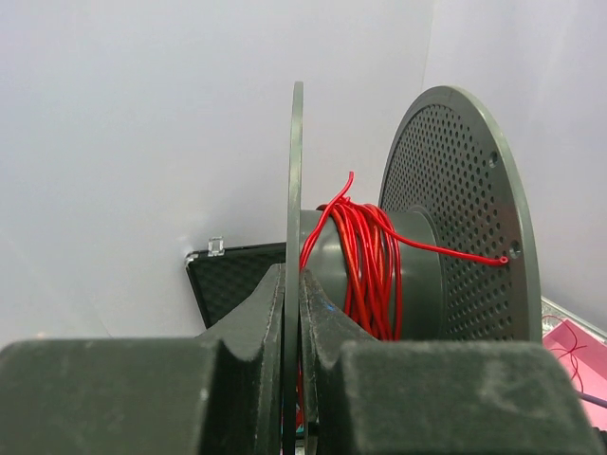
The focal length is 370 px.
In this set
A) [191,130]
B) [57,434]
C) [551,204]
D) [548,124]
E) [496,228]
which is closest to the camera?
[57,434]

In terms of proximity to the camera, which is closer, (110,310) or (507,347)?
(507,347)

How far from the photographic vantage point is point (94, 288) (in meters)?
0.59

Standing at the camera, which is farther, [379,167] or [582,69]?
[379,167]

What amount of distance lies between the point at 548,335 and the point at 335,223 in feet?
2.34

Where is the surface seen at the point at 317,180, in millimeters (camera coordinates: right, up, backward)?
(45, 106, -783)

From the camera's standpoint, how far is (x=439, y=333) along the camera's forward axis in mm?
158

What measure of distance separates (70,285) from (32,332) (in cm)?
8.8

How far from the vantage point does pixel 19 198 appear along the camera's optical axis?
46.6cm

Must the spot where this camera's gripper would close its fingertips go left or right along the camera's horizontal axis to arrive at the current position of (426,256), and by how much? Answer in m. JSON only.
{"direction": "right", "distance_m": 0.057}

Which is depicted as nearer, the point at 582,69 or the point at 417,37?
the point at 582,69

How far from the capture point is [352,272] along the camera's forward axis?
149 mm

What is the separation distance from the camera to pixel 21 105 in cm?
42.6

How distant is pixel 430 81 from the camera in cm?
81.8

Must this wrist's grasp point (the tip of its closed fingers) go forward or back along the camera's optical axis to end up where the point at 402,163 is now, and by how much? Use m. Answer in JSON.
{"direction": "forward", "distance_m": 0.057}

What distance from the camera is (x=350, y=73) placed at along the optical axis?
0.70 m

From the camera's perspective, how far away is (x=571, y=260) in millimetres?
753

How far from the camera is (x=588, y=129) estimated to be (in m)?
0.63

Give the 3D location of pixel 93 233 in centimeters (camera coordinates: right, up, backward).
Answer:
(-29.8, -0.4, -54.4)

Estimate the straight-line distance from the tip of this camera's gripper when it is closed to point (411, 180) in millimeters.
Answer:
87

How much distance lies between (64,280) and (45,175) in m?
0.16

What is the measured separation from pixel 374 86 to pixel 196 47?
0.39m

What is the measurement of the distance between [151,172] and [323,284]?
47.6cm

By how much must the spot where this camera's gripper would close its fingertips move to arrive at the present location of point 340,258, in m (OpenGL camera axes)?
(0.020, 0.007, -0.005)

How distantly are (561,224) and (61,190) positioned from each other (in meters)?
0.88

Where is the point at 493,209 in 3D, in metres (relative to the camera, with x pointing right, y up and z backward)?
(0.065, 0.007, -0.122)

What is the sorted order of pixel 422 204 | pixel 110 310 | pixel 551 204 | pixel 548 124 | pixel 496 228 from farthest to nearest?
1. pixel 551 204
2. pixel 548 124
3. pixel 110 310
4. pixel 422 204
5. pixel 496 228
